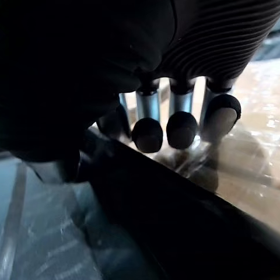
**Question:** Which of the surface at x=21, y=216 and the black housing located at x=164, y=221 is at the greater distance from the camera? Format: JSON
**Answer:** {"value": "surface at x=21, y=216"}

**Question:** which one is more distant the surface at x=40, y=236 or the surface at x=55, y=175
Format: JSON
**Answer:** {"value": "surface at x=40, y=236"}

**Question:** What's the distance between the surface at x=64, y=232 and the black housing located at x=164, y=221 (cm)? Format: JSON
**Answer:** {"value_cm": 6.1}

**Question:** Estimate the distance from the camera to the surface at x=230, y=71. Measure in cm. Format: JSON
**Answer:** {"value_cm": 7.1}

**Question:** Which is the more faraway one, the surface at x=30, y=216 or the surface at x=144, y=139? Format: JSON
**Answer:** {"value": "surface at x=30, y=216"}

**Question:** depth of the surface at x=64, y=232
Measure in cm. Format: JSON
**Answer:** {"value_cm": 10.0}

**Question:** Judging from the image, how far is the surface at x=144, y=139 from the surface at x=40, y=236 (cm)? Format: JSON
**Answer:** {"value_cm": 8.3}

